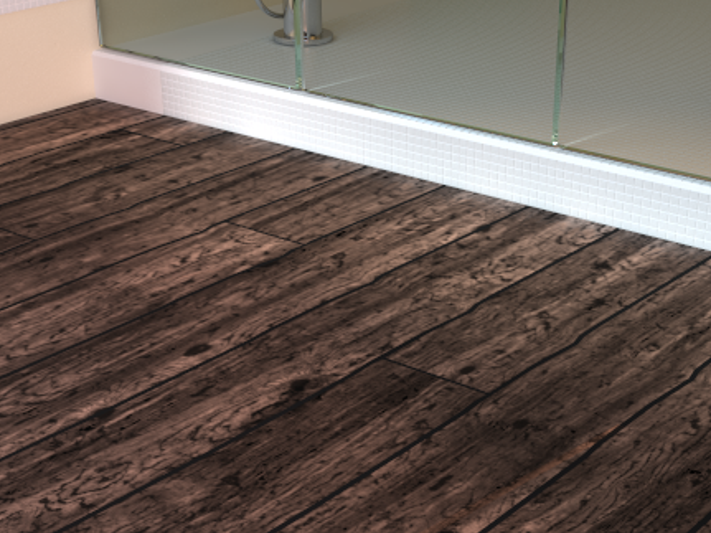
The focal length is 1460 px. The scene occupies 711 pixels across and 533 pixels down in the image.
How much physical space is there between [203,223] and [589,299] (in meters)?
0.81

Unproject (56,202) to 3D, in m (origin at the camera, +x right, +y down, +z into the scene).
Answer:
(-0.62, -0.13, 3.04)

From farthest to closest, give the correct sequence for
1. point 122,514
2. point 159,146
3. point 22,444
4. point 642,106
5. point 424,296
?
point 159,146 → point 642,106 → point 424,296 → point 22,444 → point 122,514

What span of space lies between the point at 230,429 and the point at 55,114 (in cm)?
171

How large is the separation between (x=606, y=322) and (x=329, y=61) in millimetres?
1074

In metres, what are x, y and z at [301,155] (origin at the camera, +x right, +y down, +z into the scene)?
(-0.12, -0.25, 3.32)

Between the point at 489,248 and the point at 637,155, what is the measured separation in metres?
0.34

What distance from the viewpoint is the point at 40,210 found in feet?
9.84

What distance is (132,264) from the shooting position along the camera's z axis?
2.72 metres

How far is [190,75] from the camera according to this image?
139 inches

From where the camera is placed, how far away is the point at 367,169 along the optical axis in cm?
323

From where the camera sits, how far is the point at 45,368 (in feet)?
7.63

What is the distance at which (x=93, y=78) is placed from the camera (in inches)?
148

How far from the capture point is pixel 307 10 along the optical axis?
324 cm

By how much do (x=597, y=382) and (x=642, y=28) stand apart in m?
0.79

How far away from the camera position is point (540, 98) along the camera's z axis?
2.92 metres

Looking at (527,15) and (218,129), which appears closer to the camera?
(527,15)

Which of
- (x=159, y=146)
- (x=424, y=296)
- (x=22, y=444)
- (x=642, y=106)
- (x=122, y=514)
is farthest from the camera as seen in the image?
(x=159, y=146)

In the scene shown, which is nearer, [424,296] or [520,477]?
[520,477]

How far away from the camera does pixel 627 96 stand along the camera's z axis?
9.16 feet

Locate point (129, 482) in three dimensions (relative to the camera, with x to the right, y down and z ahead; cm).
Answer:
(-31, 30, 200)

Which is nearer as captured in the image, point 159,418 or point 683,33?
point 159,418

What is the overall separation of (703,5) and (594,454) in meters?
0.98
